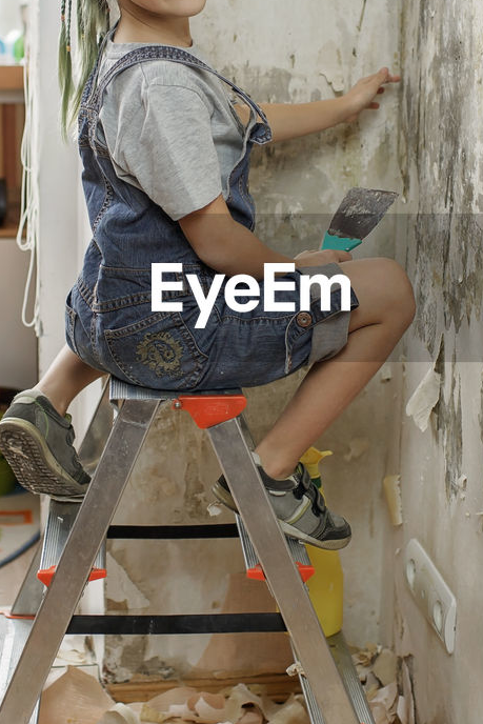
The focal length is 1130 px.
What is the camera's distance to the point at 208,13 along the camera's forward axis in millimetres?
1651

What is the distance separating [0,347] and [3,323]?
0.07 meters

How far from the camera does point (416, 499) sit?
1720 mm

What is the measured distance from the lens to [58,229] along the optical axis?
6.53 feet

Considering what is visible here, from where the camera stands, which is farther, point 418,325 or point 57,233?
point 57,233

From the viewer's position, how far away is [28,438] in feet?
4.55

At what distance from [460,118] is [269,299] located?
1.16ft

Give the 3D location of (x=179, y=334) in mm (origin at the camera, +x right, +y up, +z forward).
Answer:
(-75, 34, 1372)

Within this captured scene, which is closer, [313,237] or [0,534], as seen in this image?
[313,237]

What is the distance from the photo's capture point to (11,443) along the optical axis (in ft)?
4.58

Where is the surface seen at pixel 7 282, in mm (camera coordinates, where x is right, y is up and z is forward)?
(-595, 203, 2875)

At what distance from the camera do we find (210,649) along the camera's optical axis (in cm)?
190

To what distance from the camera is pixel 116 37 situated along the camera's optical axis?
1.43 metres

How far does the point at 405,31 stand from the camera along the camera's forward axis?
5.54 feet

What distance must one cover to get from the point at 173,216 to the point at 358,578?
2.82 feet

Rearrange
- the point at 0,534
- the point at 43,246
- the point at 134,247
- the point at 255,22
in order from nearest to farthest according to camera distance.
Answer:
the point at 134,247 → the point at 255,22 → the point at 43,246 → the point at 0,534

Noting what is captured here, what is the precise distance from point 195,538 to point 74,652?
0.50 m

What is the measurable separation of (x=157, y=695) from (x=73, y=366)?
2.03 ft

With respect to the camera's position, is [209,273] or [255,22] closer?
[209,273]

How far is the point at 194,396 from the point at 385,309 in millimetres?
263

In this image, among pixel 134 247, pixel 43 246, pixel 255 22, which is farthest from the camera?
pixel 43 246

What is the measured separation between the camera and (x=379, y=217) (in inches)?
59.2

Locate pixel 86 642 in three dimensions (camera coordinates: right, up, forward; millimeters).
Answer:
(-277, -501, 2066)
